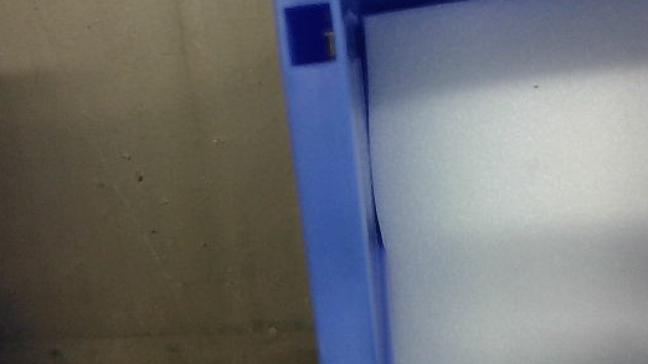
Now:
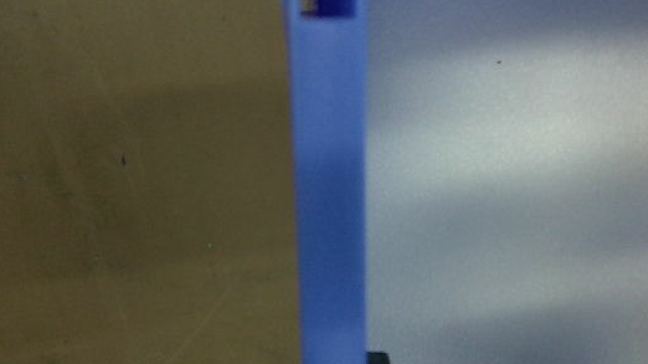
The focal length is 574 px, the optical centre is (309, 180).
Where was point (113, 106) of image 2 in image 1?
out of view
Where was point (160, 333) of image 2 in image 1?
out of view
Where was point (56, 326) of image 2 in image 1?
out of view
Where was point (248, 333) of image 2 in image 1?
out of view
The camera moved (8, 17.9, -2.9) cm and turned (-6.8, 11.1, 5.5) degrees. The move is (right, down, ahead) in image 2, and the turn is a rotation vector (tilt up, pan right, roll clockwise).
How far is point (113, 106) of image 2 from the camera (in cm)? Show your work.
Same point in image 1: out of view, so can't triangulate
Depth ≈ 32.2 cm
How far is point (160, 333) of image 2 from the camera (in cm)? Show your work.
Same point in image 1: out of view, so can't triangulate
Depth ≈ 37.4 cm
